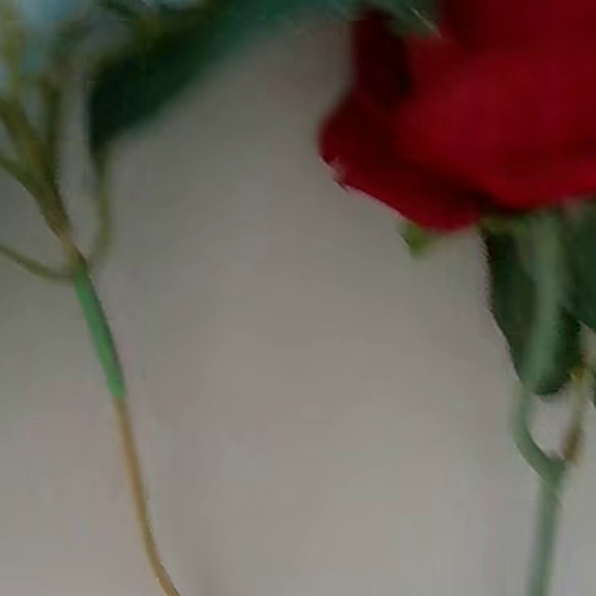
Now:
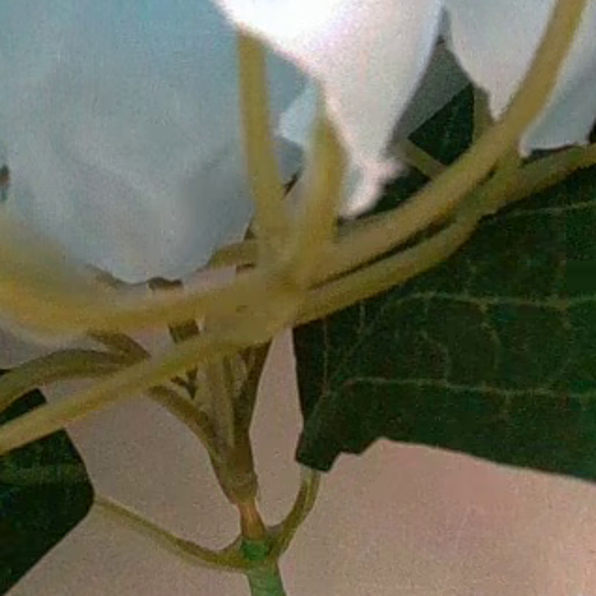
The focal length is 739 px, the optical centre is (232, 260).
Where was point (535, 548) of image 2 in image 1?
[283, 294]
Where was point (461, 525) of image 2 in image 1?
[231, 279]
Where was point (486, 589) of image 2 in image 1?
[254, 323]
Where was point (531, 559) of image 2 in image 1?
[282, 301]
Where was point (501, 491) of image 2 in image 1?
[255, 256]
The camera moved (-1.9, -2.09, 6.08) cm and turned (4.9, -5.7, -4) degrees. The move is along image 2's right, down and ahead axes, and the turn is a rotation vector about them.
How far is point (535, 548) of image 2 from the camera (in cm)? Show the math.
Same point in image 1: (283, 294)
Lens distortion: small
Corrected for the turn = (283, 294) rotated by (-4.9, 5.7, 4) degrees = (354, 365)
Parallax in y = 365 − 548 = -183 px
Pixels from centre = 365 − 260 = 105 px
Depth = (focal length × move down − pixels from centre × move ahead) / parallax = (739 × (-2.09) − 105 × 6.08) / (-183) = (-1544.51 − 638.4) / (-183) = -2182.91 / (-183) = 11.9 cm
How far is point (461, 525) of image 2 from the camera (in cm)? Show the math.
Same point in image 1: (231, 279)
Lens distortion: small
Corrected for the turn = (231, 279) rotated by (-4.9, 5.7, 4) degrees = (301, 345)
Parallax in y = 345 − 525 = -180 px
Pixels from centre = 345 − 260 = 85 px
Depth = (focal length × move down − pixels from centre × move ahead) / parallax = (739 × (-2.09) − 85 × 6.08) / (-180) = (-1544.51 − 516.8) / (-180) = -2061.31 / (-180) = 11.5 cm
